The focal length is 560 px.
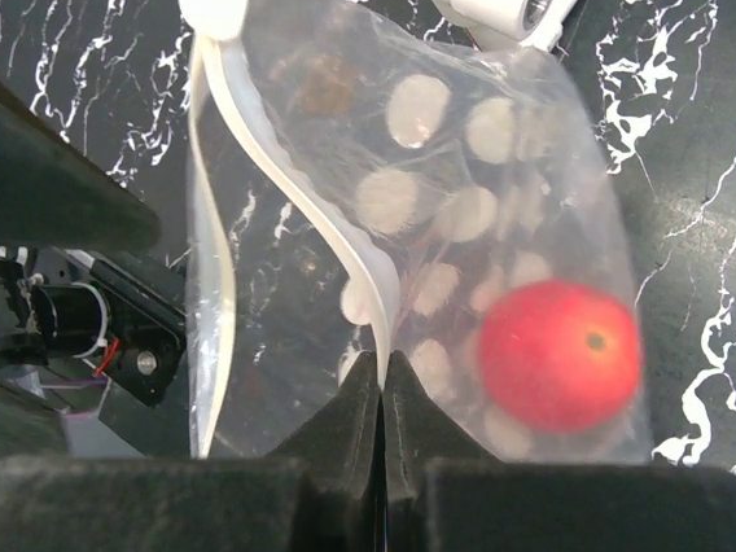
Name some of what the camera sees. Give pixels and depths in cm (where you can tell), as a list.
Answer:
- red toy fruit [557,355]: 22.5 cm
- zip-top bag [447,167]
- pale zipper [369,277]: 9.8 cm

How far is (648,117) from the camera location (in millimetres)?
336

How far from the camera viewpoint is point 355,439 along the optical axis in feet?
0.29

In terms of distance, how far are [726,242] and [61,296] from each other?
47.9cm

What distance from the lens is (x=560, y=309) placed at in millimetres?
230

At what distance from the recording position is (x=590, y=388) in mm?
223

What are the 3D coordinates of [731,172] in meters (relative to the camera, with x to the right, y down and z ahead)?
(0.211, -0.060, 0.318)

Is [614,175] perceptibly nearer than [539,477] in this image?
No

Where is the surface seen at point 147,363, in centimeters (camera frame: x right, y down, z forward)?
(-18.7, 7.5, 48.2)

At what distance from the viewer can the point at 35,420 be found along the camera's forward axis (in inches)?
4.51

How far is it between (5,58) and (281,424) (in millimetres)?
537

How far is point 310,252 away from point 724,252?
24.4 centimetres

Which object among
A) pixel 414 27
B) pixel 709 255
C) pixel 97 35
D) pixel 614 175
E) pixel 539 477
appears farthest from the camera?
pixel 97 35

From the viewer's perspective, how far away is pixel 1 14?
57.1cm

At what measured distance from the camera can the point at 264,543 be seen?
0.103ft

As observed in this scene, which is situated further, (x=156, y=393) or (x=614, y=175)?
(x=156, y=393)

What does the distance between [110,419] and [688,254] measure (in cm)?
47.7

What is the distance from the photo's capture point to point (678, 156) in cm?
32.9
